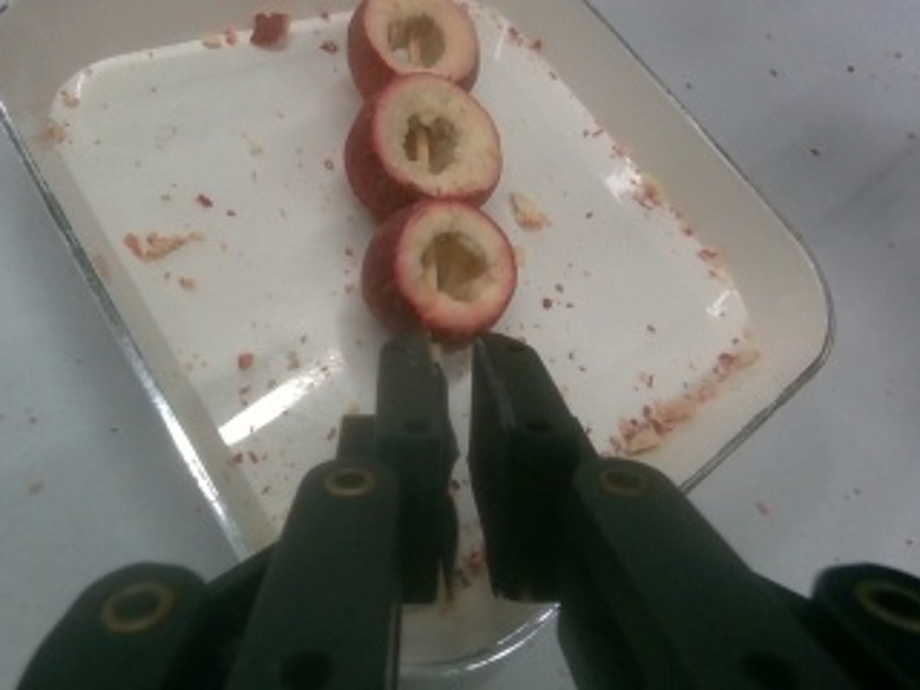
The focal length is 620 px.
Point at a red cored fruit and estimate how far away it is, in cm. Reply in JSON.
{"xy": [438, 268], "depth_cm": 11.3}
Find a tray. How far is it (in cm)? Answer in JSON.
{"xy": [176, 125], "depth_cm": 13.3}
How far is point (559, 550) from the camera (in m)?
0.070
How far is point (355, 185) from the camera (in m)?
0.126
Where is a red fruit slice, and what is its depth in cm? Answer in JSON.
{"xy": [409, 35], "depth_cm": 13.8}
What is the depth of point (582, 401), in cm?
13.2
